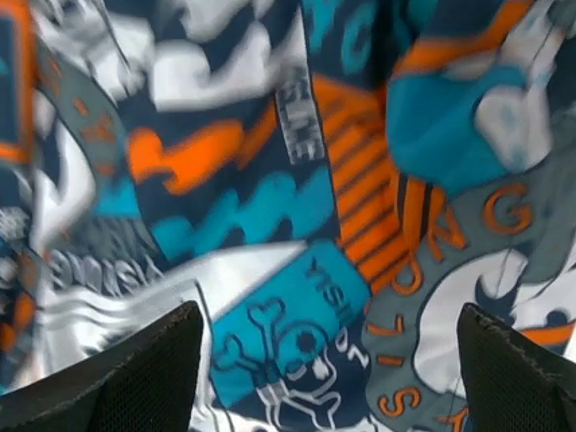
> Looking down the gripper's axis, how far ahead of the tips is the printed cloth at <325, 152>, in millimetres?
140
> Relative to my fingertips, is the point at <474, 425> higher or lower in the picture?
Lower
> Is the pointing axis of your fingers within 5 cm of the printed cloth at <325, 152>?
Yep
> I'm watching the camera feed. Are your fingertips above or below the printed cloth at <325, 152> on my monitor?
Below
